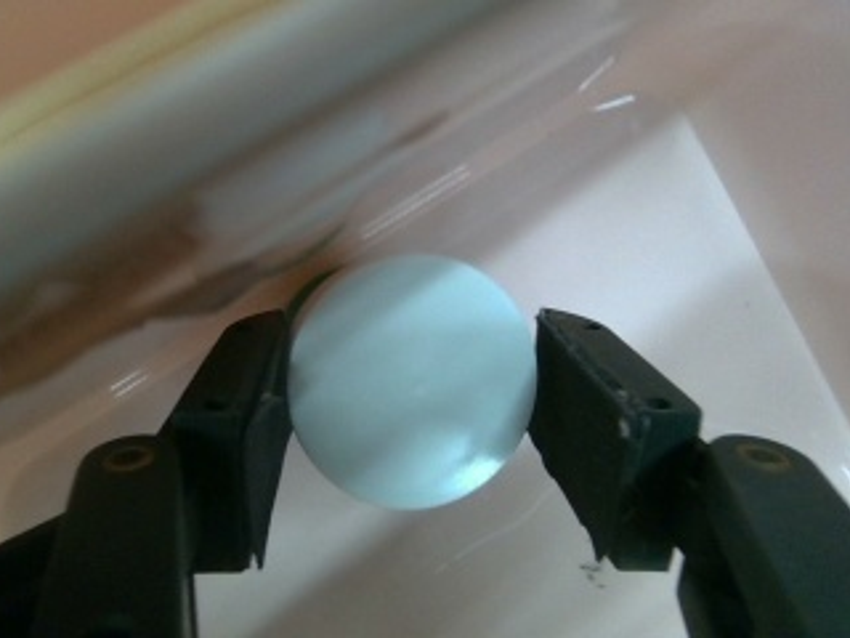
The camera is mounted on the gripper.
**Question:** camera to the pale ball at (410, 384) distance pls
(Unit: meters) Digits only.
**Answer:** 0.084

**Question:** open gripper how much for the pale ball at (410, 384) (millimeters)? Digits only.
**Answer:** 37

